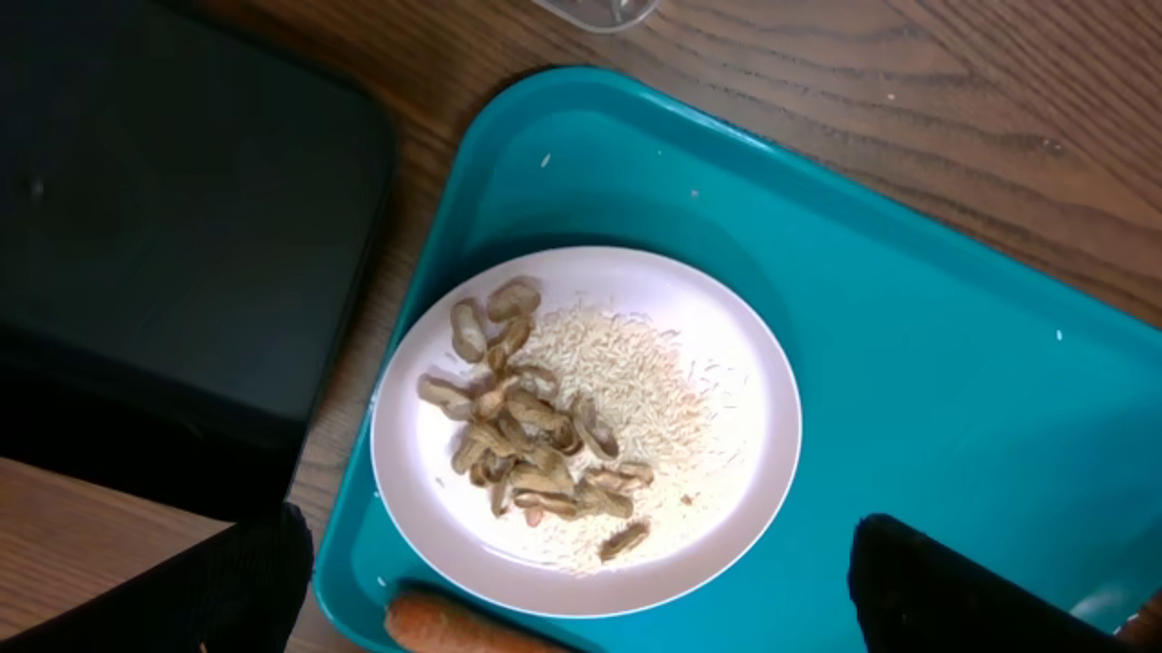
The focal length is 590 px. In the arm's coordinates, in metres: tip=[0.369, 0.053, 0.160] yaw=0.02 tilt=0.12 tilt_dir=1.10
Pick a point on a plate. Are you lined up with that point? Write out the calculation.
Plate: at (630, 282)
Spot straight below the gripper: (560, 277)
Offset right in the picture ≈ 0.029 m
Offset up in the picture ≈ -0.002 m
Picture right, in the arm's axes = (cos(yaw), sin(yaw)) = (cos(0.02), sin(0.02)) = (1.000, 0.020)
Picture up, in the arm's axes = (-sin(yaw), cos(yaw)) = (-0.020, 1.000)
Move = offset right × picture right + offset up × picture up = 0.029 × (1.000, 0.020) + (-0.002) × (-0.020, 1.000) = (0.029, -0.001) m
New position = tip + move = (0.369, 0.053) + (0.029, -0.001) = (0.398, 0.052) m
Distance to move = √(0.029² + (-0.001)²) = 0.029 m
Lined up (within 0.02 m)? 0.029 ≥ 0.02, so no
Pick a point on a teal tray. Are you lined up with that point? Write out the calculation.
Teal tray: at (977, 374)
Spot straight below the gripper: (560, 277)
Offset right in the picture ≈ 0.195 m
Offset up in the picture ≈ -0.049 m
Picture right, in the arm's axes = (cos(yaw), sin(yaw)) = (cos(0.02), sin(0.02)) = (1.000, 0.020)
Picture up, in the arm's axes = (-sin(yaw), cos(yaw)) = (-0.020, 1.000)
Move = offset right × picture right + offset up × picture up = 0.195 × (1.000, 0.020) + (-0.049) × (-0.020, 1.000) = (0.196, -0.045) m
New position = tip + move = (0.369, 0.053) + (0.196, -0.045) = (0.565, 0.008) m
Distance to move = √(0.196² + (-0.045)²) = 0.201 m
Lined up (within 0.02 m)? 0.201 ≥ 0.02, so no
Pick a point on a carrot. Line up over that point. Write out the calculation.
Carrot: at (433, 624)
Spot straight below the gripper: (560, 277)
Offset right in the picture ≈ -0.065 m
Offset up in the picture ≈ -0.177 m
Picture right, in the arm's axes = (cos(yaw), sin(yaw)) = (cos(0.02), sin(0.02)) = (1.000, 0.020)
Picture up, in the arm's axes = (-sin(yaw), cos(yaw)) = (-0.020, 1.000)
Move = offset right × picture right + offset up × picture up = -0.065 × (1.000, 0.020) + (-0.177) × (-0.020, 1.000) = (-0.061, -0.178) m
New position = tip + move = (0.369, 0.053) + (-0.061, -0.178) = (0.308, -0.125) m
Distance to move = √((-0.061)² + (-0.178)²) = 0.188 m
Lined up to begin with (within 0.02 m)? 0.188 ≥ 0.02, so no
